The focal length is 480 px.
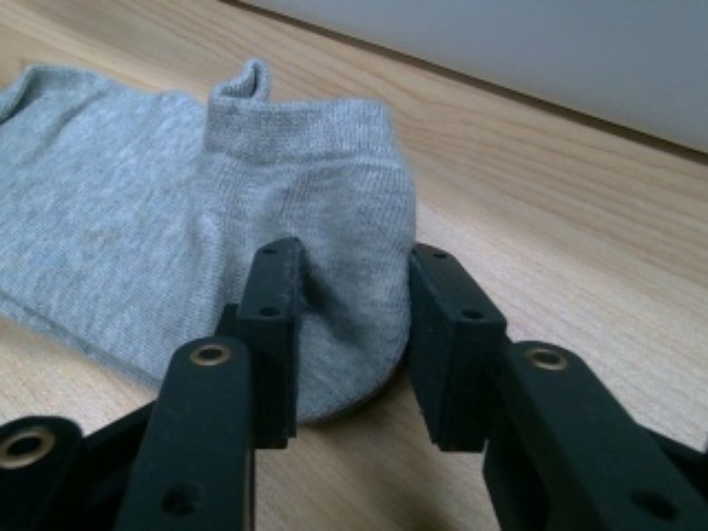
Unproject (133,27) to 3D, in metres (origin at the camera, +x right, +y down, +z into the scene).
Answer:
(-0.087, -0.094, 0.181)

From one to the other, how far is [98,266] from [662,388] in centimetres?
12.5

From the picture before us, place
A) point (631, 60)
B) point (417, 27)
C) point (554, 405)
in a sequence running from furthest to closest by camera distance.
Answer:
point (417, 27) → point (631, 60) → point (554, 405)

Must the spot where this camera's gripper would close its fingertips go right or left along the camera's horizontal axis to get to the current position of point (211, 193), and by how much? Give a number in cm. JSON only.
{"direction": "left", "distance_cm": 2.9}

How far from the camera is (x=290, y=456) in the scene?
99 mm

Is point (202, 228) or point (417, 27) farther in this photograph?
point (417, 27)

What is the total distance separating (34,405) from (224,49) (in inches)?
5.19

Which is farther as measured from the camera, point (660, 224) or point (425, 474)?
point (660, 224)

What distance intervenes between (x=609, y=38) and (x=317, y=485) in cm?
12.1

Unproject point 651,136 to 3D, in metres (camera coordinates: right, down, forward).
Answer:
(0.078, -0.034, 0.134)

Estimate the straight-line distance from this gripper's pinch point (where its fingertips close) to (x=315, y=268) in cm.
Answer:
2.1

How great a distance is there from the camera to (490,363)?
0.07 meters

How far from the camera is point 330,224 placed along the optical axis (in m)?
0.09

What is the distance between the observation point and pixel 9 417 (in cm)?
10.5

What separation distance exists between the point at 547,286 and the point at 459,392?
0.176 feet

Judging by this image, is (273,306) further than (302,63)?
No

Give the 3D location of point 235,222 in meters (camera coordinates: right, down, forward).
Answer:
(-0.025, -0.009, 0.099)

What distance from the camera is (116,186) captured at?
0.409ft

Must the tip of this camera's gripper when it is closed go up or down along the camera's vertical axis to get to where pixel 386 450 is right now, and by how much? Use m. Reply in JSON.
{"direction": "down", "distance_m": 0.031}

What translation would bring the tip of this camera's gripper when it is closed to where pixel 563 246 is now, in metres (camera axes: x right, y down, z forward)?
(0.052, -0.011, 0.009)

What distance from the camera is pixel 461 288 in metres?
0.08

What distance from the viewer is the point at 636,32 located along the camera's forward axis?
114 mm

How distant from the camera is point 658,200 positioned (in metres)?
0.13

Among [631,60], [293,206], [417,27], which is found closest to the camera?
[293,206]

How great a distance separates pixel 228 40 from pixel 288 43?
23 millimetres

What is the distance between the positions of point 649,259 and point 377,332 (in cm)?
7.3

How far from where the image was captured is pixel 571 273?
118 millimetres
